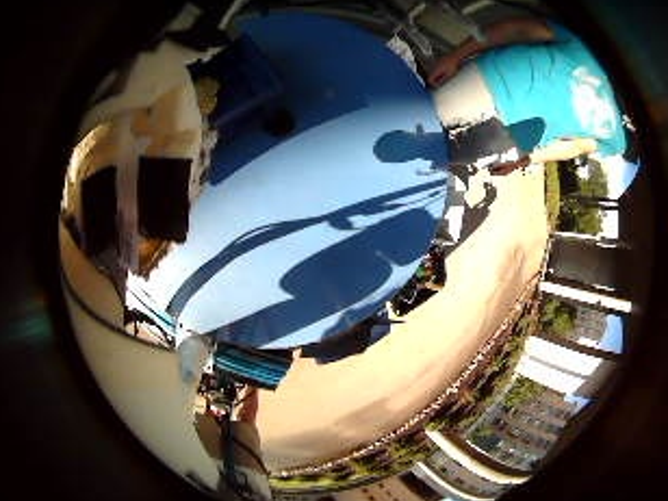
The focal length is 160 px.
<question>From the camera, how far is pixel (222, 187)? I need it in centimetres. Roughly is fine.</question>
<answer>29</answer>
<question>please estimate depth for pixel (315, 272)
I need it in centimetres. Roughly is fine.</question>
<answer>38</answer>
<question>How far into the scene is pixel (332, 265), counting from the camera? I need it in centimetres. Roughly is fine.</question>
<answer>39</answer>
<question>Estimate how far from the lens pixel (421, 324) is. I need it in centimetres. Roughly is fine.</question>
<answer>169</answer>
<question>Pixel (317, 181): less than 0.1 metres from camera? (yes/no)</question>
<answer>no</answer>
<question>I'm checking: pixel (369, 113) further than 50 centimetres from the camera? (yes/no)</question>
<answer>no</answer>
